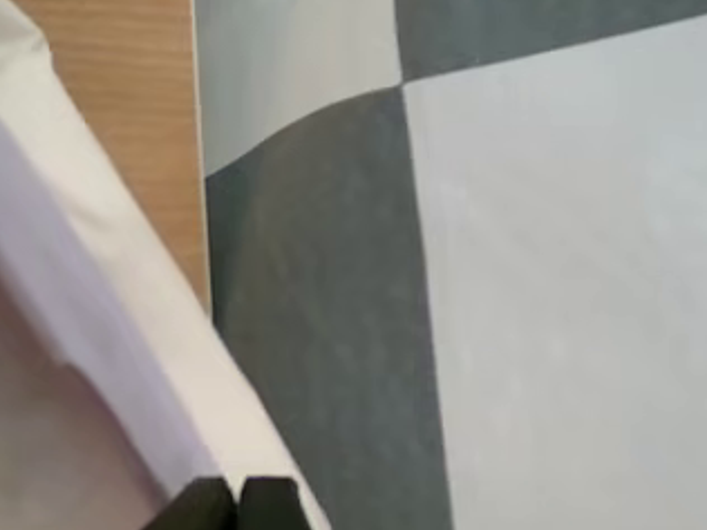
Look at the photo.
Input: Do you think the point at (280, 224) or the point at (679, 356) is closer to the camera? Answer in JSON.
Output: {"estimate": "point at (679, 356)"}
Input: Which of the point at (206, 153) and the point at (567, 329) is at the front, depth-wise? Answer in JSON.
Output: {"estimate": "point at (567, 329)"}
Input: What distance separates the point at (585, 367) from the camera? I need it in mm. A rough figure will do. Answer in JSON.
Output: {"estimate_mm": 222}
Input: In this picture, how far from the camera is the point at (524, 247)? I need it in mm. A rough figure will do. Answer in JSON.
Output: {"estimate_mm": 230}
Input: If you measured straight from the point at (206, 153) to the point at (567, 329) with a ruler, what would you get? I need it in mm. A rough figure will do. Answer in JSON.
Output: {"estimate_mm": 136}
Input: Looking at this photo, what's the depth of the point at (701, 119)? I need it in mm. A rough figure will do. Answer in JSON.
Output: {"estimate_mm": 205}
